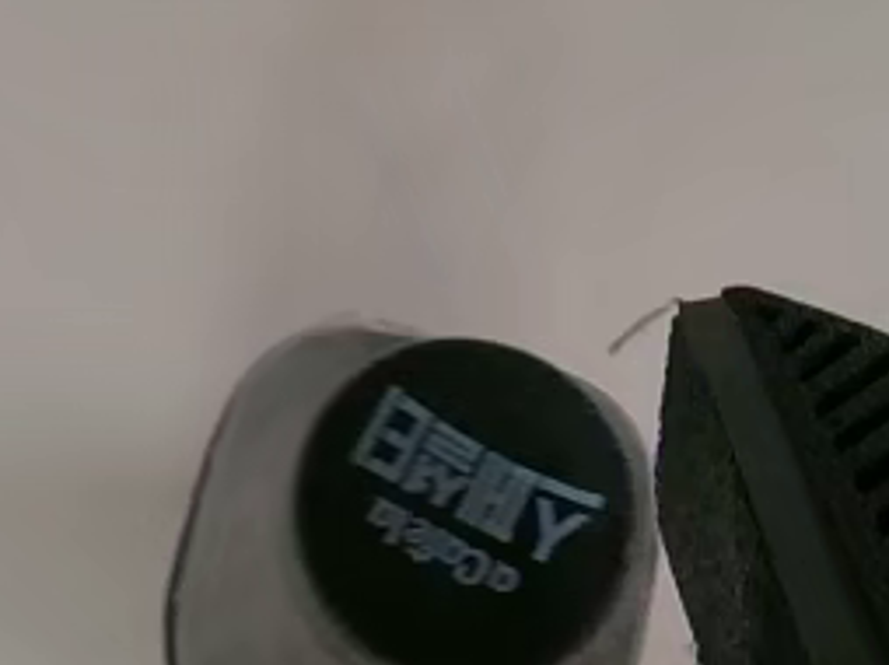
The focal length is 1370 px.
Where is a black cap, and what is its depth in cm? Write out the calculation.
Location: (463, 488)
Edges: (299, 512), (631, 512)
Span in the image = 631 − 299 = 332 px
Physical span ≈ 3.6 cm
Depth = focal length × physical span / span in the image = 1370 × 3.6 / 332 = 14.9 cm
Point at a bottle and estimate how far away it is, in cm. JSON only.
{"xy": [414, 554], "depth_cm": 14.5}
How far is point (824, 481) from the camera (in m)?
0.093
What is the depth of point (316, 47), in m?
0.352
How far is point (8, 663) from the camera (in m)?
0.294
